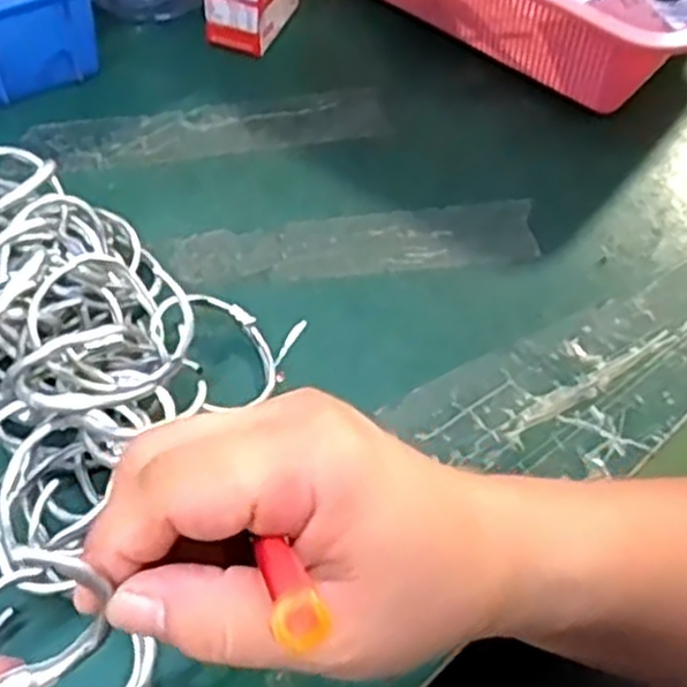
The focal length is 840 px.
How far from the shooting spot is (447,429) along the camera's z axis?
15.79 inches

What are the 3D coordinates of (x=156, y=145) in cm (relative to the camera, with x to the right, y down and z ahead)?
(-11.1, -11.7, 48.9)

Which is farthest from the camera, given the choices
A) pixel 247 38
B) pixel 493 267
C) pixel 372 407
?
pixel 247 38

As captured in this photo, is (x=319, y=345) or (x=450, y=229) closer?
(x=319, y=345)

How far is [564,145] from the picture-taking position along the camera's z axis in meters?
0.510

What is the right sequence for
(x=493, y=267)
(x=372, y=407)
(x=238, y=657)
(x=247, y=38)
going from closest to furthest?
(x=238, y=657), (x=372, y=407), (x=493, y=267), (x=247, y=38)

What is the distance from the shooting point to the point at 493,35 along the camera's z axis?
0.529 metres

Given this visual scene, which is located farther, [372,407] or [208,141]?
[208,141]

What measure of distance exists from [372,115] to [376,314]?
14.9 cm

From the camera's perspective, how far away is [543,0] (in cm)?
47.7

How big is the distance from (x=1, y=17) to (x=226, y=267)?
0.623 feet

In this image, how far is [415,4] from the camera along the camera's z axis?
1.815 feet

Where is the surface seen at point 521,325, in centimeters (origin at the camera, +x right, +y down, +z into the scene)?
(9.2, -1.0, 44.3)

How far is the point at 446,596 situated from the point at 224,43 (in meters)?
0.429

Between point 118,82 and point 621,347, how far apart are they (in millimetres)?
337

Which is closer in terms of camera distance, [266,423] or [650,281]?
[266,423]

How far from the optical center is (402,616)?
0.205m

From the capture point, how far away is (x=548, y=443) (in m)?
0.405

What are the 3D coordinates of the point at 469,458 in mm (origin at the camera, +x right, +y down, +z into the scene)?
(58, 52, 393)

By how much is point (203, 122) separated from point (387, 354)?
0.192m

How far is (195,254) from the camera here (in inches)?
17.59

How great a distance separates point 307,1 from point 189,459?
0.458 m

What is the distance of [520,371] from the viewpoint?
1.393ft
